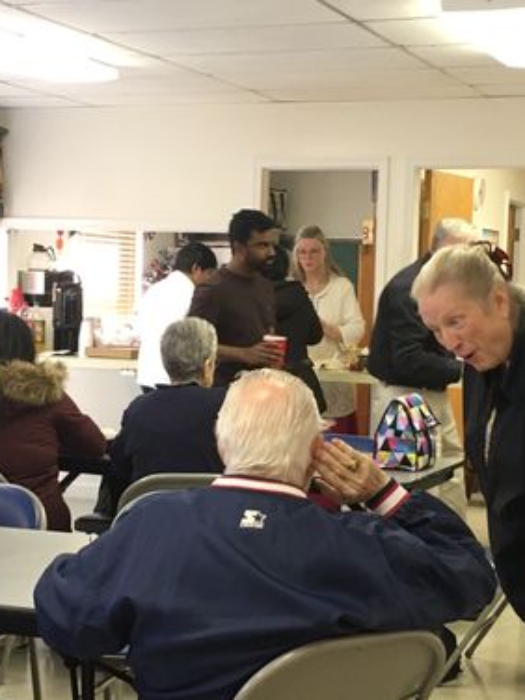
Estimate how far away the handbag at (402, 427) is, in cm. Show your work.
Edges: (409, 393), (409, 471)
True span ≈ 26.3 cm
Span in the image = 471 - 393 = 78 px
Focal length ≈ 1190 px
Depth = focal length × true span / span in the image = 1190 × 26.3 / 78 = 401.2 cm
